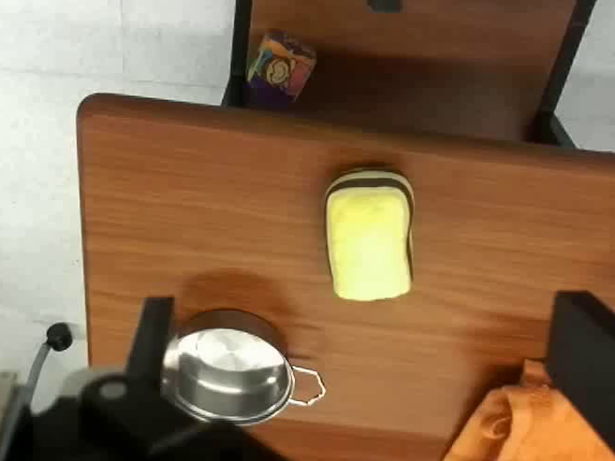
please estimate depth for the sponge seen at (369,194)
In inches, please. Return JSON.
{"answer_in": 15.8}
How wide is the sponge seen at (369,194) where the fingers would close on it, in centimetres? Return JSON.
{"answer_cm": 5.0}
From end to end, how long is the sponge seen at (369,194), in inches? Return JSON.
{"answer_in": 3.2}
